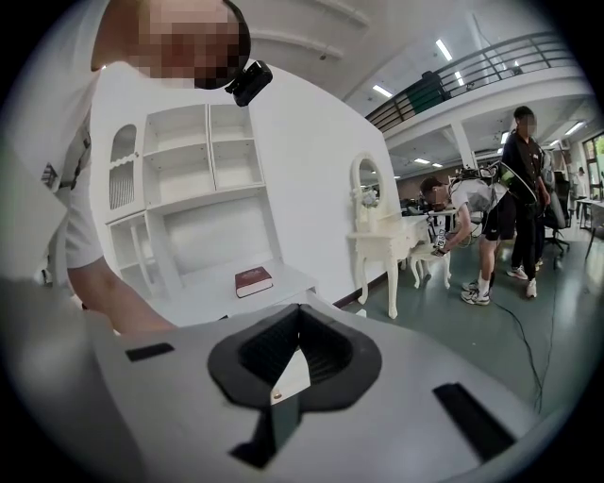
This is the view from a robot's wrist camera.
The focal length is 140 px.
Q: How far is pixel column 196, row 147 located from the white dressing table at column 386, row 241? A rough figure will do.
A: Roughly 57 inches in a straight line.
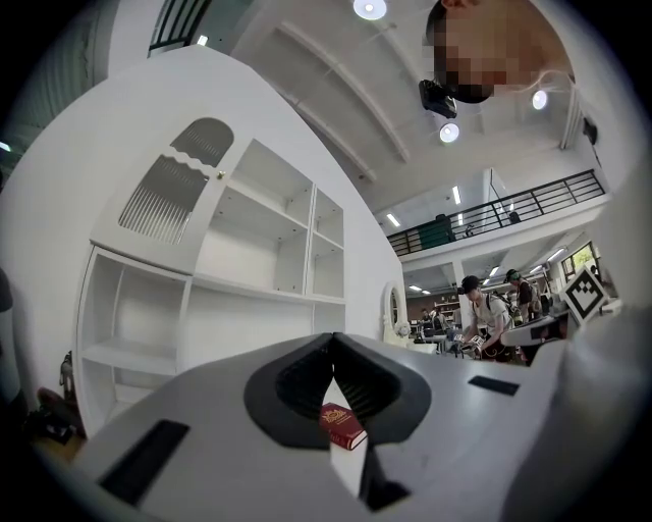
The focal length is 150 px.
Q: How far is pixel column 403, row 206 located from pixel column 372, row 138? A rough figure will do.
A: Roughly 101 inches in a straight line.
